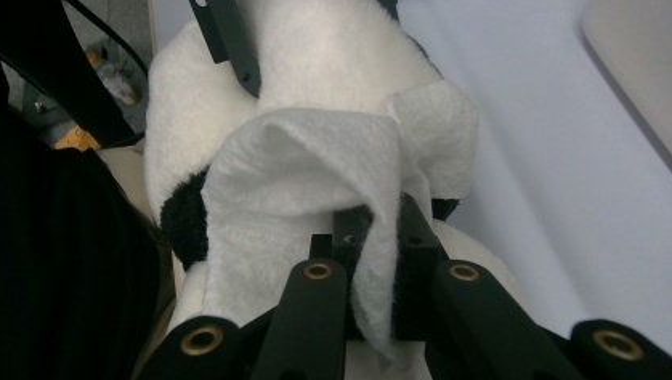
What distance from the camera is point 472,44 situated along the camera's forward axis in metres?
0.262

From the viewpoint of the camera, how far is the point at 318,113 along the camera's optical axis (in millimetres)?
83

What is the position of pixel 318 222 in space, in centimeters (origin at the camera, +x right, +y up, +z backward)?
(-0.5, -1.0, -10.4)

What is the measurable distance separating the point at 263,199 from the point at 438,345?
5.8 centimetres

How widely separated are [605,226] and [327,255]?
0.192 meters

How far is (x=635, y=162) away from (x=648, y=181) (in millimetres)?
13

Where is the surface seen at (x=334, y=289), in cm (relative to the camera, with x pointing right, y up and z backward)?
(0.0, -1.9, -6.6)

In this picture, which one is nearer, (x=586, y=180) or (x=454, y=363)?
(x=454, y=363)

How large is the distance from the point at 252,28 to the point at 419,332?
0.107m

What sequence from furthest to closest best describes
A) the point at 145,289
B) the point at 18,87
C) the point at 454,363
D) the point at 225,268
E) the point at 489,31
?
the point at 18,87, the point at 145,289, the point at 489,31, the point at 225,268, the point at 454,363

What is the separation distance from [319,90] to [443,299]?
0.231ft

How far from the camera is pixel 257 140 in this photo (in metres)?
0.083

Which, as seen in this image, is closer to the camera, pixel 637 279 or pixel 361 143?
pixel 361 143

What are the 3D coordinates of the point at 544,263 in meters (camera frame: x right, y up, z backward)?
(0.117, -0.042, -0.195)

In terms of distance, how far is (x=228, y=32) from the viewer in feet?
0.369

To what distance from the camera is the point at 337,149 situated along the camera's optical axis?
79mm

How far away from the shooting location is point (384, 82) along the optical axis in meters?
0.097

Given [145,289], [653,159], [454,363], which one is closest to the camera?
[454,363]

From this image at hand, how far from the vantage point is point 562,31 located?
0.256m

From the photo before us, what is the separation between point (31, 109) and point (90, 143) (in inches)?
11.96

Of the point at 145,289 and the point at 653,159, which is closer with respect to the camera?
the point at 653,159

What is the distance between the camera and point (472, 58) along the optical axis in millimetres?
257

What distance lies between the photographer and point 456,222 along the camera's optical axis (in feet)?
0.692
